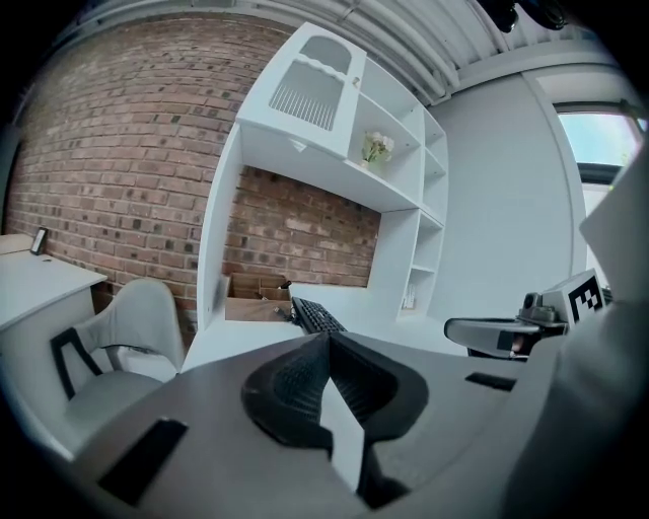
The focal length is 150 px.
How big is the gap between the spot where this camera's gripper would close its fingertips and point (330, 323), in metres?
0.377

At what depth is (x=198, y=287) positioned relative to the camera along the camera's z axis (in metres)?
0.290

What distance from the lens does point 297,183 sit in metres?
0.658

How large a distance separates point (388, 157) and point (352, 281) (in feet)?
2.229

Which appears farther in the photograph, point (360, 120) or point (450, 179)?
point (450, 179)

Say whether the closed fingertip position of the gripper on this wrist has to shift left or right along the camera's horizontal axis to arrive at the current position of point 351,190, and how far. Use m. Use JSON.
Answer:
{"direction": "right", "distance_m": 0.100}

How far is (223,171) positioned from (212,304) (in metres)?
0.372

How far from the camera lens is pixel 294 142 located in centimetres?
33.1

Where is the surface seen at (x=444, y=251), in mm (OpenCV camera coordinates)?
(666, -32, 728)

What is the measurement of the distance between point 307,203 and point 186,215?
1.730 ft

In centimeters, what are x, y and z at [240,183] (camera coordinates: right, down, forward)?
(-34.9, -30.7, 55.4)

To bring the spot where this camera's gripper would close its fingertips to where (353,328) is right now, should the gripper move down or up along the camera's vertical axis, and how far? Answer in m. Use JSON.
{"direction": "down", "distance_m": 0.201}

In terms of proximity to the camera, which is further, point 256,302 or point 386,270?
point 386,270

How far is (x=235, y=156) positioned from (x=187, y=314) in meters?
0.663

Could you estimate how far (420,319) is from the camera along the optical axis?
2.270 ft

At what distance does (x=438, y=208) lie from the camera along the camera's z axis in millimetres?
752

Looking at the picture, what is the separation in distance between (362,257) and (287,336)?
62.7 cm

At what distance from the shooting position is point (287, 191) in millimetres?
644

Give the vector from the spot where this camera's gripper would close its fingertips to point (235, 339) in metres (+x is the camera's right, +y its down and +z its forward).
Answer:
(-0.228, 0.148, 0.211)

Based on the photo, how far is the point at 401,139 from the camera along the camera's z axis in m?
0.574

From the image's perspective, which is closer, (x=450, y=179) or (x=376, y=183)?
(x=376, y=183)

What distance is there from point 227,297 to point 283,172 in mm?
484

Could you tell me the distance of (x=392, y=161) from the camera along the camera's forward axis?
0.720 metres

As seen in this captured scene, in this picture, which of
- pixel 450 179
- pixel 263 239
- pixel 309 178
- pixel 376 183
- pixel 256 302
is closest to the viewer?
pixel 256 302

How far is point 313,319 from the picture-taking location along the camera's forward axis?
1.476 ft

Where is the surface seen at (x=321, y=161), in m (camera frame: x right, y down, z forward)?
(-0.010, -0.294, 0.423)

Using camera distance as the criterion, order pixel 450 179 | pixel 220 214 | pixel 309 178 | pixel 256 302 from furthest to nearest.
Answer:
pixel 450 179 > pixel 309 178 > pixel 256 302 > pixel 220 214
